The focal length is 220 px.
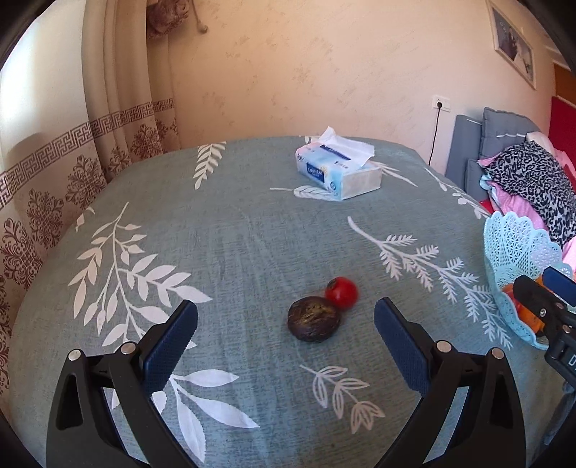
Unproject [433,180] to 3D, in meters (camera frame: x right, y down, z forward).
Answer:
(0.313, -0.122, 0.385)

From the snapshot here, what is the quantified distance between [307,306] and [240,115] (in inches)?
40.38

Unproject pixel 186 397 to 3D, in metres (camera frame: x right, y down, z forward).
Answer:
(-0.075, 0.121, 0.123)

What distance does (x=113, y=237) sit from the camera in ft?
0.830

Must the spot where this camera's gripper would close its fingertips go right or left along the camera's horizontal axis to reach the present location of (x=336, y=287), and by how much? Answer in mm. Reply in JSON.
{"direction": "right", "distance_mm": 43}

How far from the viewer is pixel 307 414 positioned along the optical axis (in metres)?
0.119

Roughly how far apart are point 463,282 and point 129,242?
43.0cm

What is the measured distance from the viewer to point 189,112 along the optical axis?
0.877 meters

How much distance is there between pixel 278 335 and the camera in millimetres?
170

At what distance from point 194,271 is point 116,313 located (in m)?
0.104

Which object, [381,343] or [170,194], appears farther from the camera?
[170,194]

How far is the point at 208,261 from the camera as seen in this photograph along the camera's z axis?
23.1 cm

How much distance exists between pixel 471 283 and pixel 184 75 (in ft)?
3.979

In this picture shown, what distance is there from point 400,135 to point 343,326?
1308mm

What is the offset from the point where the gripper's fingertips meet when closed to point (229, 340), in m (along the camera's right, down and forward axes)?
(-0.047, 0.050, 0.035)

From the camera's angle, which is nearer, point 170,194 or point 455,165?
point 170,194

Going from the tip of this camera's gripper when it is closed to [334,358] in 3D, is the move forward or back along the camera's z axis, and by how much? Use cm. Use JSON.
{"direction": "forward", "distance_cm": 2.3}

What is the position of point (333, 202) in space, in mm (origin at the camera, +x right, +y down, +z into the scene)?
(68, -50, 311)

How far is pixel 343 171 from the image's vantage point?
0.295m

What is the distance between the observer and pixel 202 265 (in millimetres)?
227

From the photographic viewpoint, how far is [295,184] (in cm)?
35.4

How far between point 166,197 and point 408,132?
1.328m

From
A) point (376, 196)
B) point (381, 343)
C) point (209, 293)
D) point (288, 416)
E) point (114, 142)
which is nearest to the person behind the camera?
point (288, 416)

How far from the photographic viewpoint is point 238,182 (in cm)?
36.1

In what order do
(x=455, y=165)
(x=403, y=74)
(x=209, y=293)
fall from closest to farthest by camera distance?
(x=209, y=293) < (x=403, y=74) < (x=455, y=165)

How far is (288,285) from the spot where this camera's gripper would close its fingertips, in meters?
0.080

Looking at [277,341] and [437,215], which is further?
[437,215]
